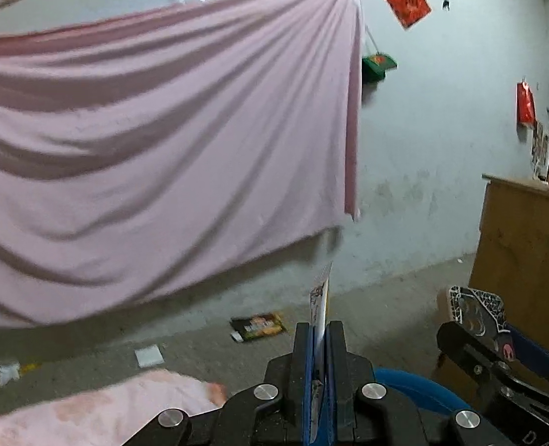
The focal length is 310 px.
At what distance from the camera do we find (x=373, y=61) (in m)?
1.076

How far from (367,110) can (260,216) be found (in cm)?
67.4

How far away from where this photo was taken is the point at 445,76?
4.559 ft

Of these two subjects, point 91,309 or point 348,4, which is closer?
point 91,309

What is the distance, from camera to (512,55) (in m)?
1.643

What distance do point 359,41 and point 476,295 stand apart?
1207 millimetres

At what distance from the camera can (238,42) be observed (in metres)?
0.918

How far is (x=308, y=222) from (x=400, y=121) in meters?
0.699

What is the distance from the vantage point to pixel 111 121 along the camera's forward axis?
810 millimetres

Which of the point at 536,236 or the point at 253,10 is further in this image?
the point at 253,10

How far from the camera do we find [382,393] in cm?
6.8

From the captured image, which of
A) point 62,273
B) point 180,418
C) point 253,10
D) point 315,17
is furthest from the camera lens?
point 315,17

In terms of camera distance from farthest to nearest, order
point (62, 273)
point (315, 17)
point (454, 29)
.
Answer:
point (454, 29) → point (315, 17) → point (62, 273)

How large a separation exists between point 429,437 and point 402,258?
65.98 inches

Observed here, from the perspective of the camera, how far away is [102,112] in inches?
31.38

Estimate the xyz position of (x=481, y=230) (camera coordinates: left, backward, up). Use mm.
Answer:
(-522, -649, -7)

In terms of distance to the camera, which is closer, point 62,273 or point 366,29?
point 62,273

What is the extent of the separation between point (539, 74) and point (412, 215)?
2406 mm

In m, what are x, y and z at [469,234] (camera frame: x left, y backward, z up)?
(-1.351, -1.832, -0.052)

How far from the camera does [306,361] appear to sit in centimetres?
8.8

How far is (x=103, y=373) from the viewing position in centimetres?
88.7

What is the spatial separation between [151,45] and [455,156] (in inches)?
65.10

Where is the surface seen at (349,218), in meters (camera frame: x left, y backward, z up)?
(-0.335, -1.346, 0.023)
